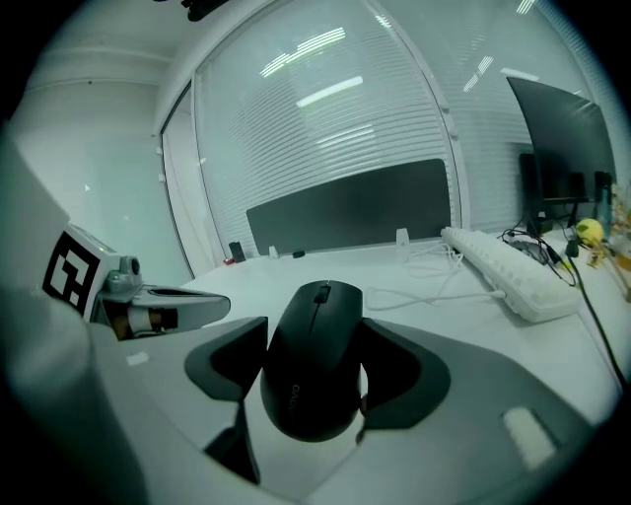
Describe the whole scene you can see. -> A gripper with dark fingertips is around a black computer mouse above a white desk. Behind it are a long dark panel, a white power strip with cables, and a dark monitor on the right. Glass partitions with blinds reflect the ceiling lights in the background.
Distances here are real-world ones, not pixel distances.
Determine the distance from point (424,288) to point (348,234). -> Approx. 31.1 cm
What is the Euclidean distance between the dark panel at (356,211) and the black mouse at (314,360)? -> Approx. 44.9 cm
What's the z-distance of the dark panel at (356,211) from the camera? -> Approx. 46.4 cm
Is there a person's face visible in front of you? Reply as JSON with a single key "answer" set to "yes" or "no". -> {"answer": "no"}
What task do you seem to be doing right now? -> Gripping a computer mouse
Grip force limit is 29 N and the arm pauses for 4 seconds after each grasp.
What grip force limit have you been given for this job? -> The grip force limit is 29 N.
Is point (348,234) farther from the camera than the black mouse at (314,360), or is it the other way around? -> Point (348,234)
